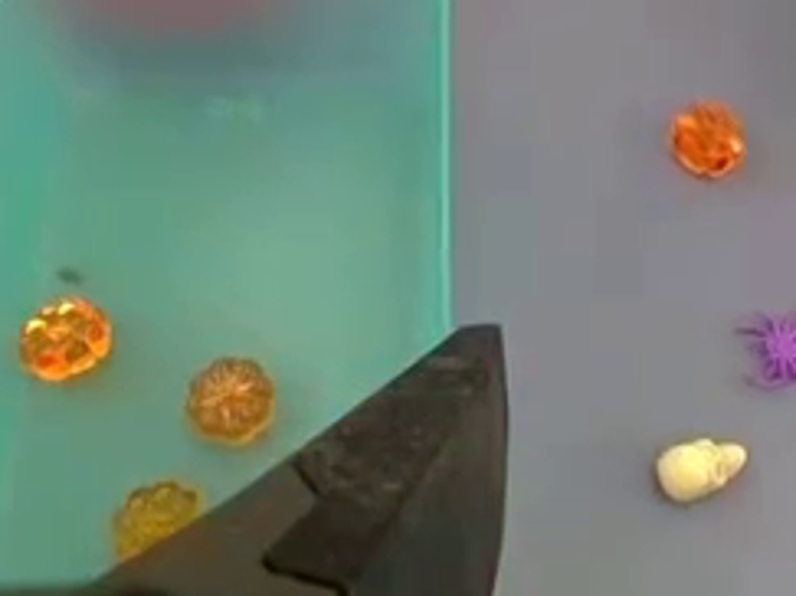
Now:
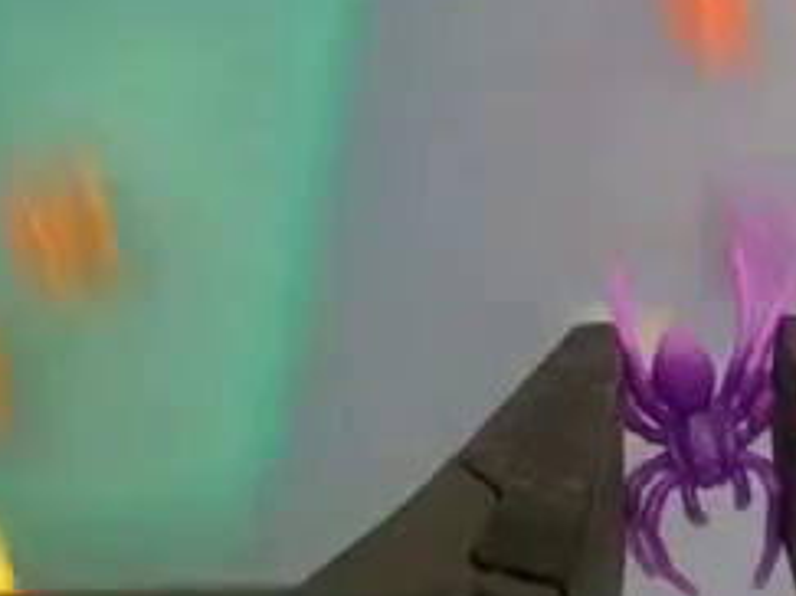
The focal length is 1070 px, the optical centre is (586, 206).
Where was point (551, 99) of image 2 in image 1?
[608, 251]
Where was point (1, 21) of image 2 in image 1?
[157, 236]
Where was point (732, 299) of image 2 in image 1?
[773, 394]
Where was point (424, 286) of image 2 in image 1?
[532, 413]
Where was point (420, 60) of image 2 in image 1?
[499, 231]
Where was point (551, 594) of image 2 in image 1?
on the gripper
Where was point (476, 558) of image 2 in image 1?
on the gripper
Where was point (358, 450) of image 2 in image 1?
hidden
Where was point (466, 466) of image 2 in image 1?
on the gripper
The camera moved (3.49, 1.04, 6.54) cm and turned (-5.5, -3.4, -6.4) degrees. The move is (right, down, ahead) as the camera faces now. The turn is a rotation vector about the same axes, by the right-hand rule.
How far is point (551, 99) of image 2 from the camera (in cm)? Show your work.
Match in image 1: (608, 251)
Lens distortion: small
With the camera's turn undone = (608, 251) rotated by (5.5, 3.4, 6.4) degrees = (672, 154)
Parallax in x = 672 - 551 = 121 px
Pixels from centre = 672 - 586 = 86 px
Depth = (focal length * move right - pixels from centre * move ahead) / parallax = (1070 * 3.49 - 86 * 6.54) / 121 = (3734.3 - 562.44) / 121 = 3171.86 / 121 = 26.2 cm
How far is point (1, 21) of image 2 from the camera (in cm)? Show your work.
Match in image 1: (157, 236)
Lens distortion: small
With the camera's turn undone = (157, 236) rotated by (5.5, 3.4, 6.4) degrees = (232, 90)
Parallax in x = 232 - 1 = 231 px
Pixels from centre = 232 - 586 = -354 px
Depth = (focal length * move right - pixels from centre * move ahead) / parallax = (1070 * 3.49 - (-354) * 6.54) / 231 = (3734.3 - (-2315.16)) / 231 = 6049.46 / 231 = 26.2 cm
